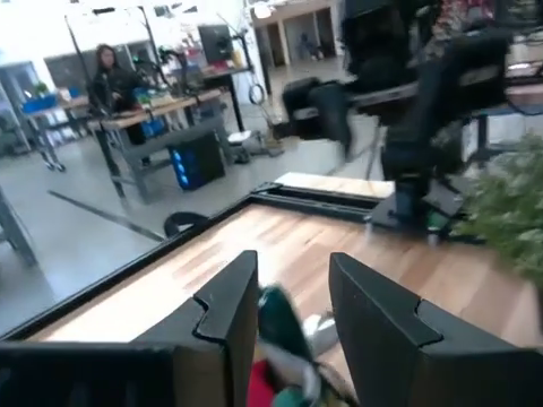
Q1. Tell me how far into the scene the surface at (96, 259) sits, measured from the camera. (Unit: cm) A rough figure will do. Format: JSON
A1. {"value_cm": 275}

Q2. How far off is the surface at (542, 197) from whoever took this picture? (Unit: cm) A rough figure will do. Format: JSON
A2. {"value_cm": 29}

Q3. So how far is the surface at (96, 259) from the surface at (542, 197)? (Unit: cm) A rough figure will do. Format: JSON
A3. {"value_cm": 294}

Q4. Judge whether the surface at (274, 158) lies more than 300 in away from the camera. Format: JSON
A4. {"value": false}

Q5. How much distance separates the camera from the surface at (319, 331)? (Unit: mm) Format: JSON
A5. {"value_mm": 448}

